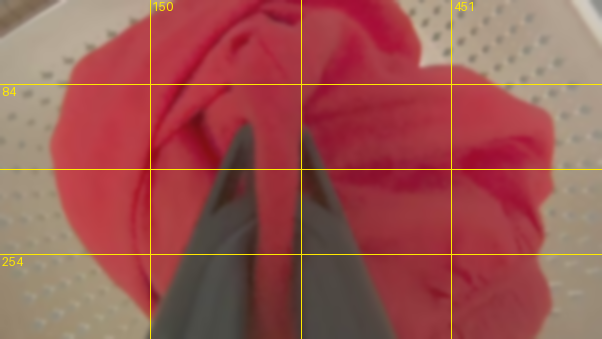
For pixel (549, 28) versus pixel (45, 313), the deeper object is pixel (549, 28).
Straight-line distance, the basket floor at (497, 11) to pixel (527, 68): 4 cm.
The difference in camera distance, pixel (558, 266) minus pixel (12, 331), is 7 cm.
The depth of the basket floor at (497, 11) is 28 cm.
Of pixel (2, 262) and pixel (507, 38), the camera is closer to pixel (2, 262).
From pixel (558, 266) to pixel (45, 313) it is 25 cm.
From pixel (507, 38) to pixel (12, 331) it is 29 cm.
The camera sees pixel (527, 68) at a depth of 28 cm.
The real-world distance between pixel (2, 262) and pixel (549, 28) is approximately 29 cm.
